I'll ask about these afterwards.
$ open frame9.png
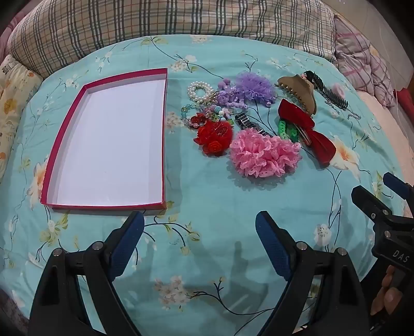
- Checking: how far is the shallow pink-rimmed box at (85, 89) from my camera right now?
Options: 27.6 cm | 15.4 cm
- 27.6 cm
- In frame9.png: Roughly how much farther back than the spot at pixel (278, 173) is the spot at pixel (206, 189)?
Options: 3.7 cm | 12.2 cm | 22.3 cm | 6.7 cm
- 3.7 cm
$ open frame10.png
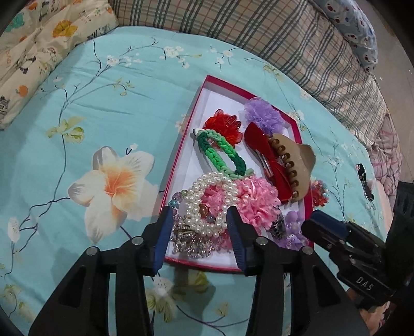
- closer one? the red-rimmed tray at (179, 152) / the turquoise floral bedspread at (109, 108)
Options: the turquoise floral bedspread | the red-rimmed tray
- the red-rimmed tray
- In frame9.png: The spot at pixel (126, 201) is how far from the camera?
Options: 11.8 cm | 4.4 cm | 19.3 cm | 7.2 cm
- 19.3 cm
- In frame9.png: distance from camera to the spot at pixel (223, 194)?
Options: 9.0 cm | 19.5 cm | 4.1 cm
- 19.5 cm
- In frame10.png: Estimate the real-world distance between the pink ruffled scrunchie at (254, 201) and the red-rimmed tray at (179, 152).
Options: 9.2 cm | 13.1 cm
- 9.2 cm
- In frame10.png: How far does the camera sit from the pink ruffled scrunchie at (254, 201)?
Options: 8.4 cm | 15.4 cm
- 15.4 cm
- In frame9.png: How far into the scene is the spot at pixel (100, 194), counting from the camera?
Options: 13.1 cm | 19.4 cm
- 19.4 cm
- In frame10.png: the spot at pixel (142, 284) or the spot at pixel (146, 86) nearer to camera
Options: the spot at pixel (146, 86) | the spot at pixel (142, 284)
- the spot at pixel (142, 284)
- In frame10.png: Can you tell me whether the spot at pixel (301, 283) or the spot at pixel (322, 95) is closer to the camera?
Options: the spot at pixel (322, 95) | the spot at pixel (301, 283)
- the spot at pixel (301, 283)
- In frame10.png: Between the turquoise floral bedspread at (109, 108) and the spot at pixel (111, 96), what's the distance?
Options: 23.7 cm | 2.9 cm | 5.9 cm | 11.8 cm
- 2.9 cm
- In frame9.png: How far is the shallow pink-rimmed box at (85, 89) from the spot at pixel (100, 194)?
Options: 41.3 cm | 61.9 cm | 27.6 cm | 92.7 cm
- 27.6 cm
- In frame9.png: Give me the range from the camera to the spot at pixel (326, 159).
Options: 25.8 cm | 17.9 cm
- 17.9 cm
